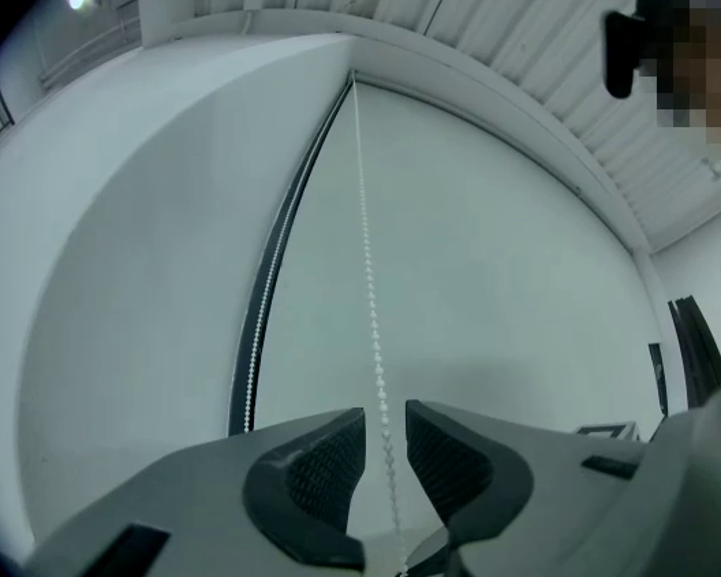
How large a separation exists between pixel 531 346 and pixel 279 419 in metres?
0.407

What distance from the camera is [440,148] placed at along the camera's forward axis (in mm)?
518

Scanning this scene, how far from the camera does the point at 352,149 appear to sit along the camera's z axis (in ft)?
1.380

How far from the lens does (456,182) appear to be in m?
0.447

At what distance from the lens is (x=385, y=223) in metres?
0.335

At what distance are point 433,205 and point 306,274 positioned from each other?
28.3 cm

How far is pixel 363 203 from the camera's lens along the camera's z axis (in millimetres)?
348

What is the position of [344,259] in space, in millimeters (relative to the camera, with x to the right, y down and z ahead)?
(-22, -42, 291)

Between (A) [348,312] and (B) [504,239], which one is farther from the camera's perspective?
(B) [504,239]

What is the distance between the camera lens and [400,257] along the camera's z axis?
1.018ft

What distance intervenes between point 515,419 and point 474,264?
0.877 feet

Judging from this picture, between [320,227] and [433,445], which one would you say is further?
[320,227]

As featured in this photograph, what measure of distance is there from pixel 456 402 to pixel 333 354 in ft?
0.564

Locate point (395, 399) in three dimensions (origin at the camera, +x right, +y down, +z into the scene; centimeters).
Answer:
(4.0, 13.1, 21.8)

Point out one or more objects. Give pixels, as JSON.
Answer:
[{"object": "bead chain", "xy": [374, 321]}]

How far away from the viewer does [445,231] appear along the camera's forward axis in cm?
35.6

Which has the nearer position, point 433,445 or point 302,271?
point 433,445

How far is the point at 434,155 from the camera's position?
488 mm
